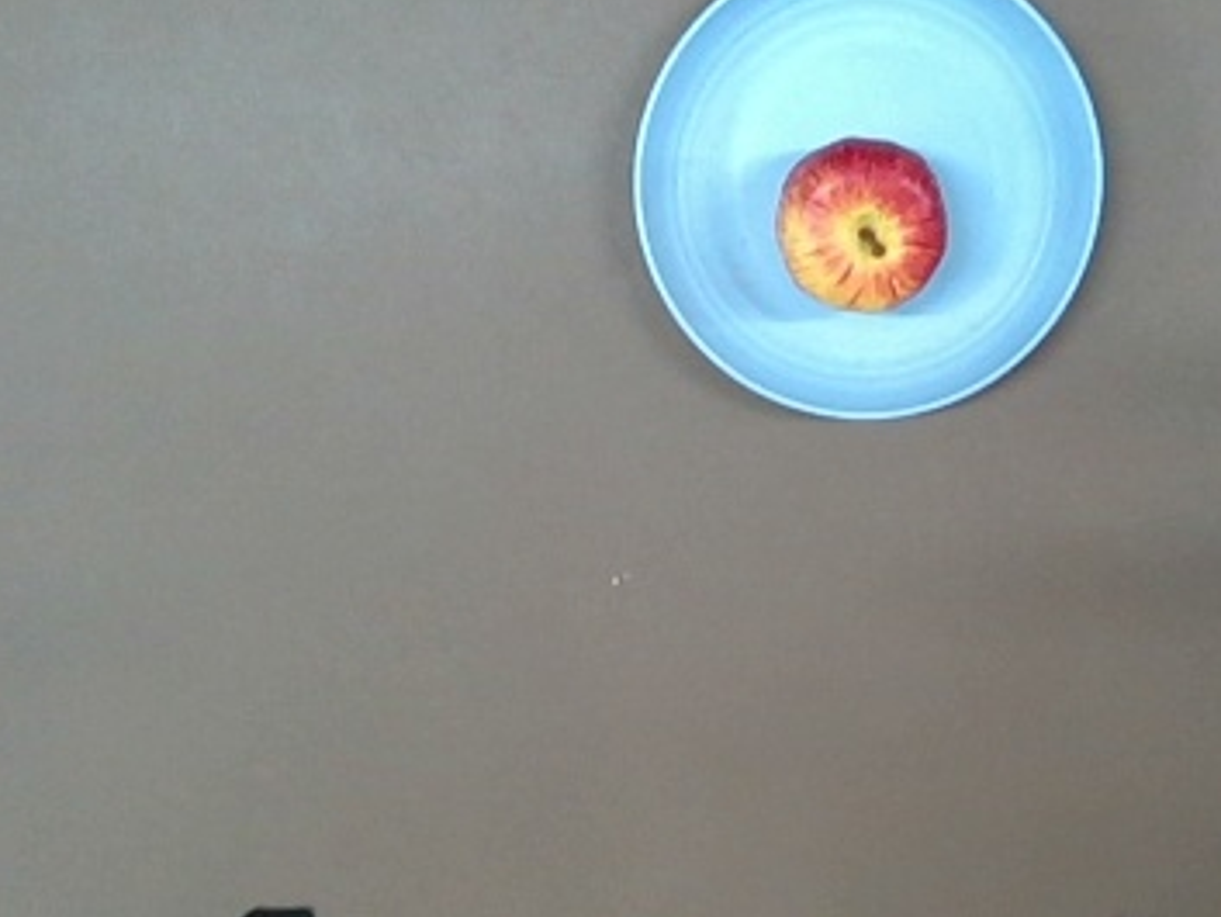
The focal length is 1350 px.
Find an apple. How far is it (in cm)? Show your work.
Location: (863, 226)
Endpoints: (776, 224), (946, 224)
Size in the image = 946 - 776 = 170 px
Physical size ≈ 6.8 cm
Distance from the camera = focal length × physical size / size in the image = 1350 × 6.8 / 170 = 54.0 cm
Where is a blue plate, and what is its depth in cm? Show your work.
Location: (894, 43)
Endpoints: (634, 179), (1101, 179)
Size in the image = 1101 - 634 = 467 px
Physical size ≈ 19.9 cm
Distance from the camera = focal length × physical size / size in the image = 1350 × 19.9 / 467 = 57.5 cm
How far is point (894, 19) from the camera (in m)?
0.569
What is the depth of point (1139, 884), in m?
0.655
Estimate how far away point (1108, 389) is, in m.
0.608
